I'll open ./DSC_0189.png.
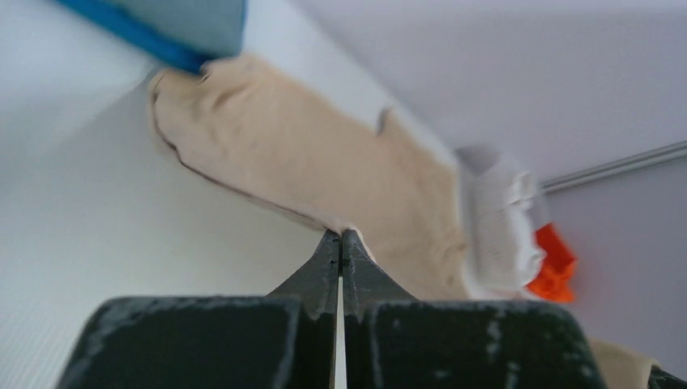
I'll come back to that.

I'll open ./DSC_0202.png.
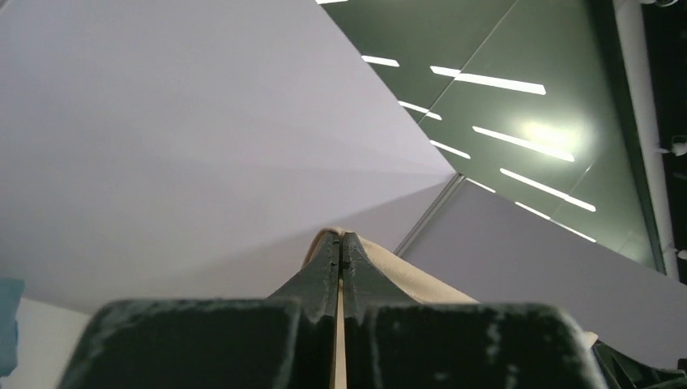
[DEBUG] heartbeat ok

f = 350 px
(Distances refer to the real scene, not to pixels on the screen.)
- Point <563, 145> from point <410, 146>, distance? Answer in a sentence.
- The segment joining point <563, 145> and point <410, 146> has a length of 254.3 centimeters.
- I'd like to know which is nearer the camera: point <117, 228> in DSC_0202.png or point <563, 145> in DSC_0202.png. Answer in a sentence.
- Weighing point <117, 228> in DSC_0202.png against point <563, 145> in DSC_0202.png for camera distance, the nearer is point <117, 228> in DSC_0202.png.
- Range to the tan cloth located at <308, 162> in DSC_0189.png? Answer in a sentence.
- The distance from the camera to the tan cloth located at <308, 162> in DSC_0189.png is 53.0 centimeters.
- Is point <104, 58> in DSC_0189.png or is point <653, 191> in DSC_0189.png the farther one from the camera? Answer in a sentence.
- For point <104, 58> in DSC_0189.png versus point <653, 191> in DSC_0189.png, the deeper object is point <653, 191> in DSC_0189.png.
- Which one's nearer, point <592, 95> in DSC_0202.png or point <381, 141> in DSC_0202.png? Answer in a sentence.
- Between point <381, 141> in DSC_0202.png and point <592, 95> in DSC_0202.png, the nearer to the camera turns out to be point <381, 141> in DSC_0202.png.
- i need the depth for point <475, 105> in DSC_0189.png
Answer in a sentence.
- Point <475, 105> in DSC_0189.png lies at roughly 76.4 centimeters from the camera.
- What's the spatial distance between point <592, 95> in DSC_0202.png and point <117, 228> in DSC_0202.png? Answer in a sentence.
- The Euclidean distance from point <592, 95> in DSC_0202.png to point <117, 228> in DSC_0202.png measures 340.0 centimeters.
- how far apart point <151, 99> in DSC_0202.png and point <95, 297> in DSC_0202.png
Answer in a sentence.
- The distance from point <151, 99> in DSC_0202.png to point <95, 297> in DSC_0202.png is 50.6 centimeters.
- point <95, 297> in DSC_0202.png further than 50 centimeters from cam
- yes
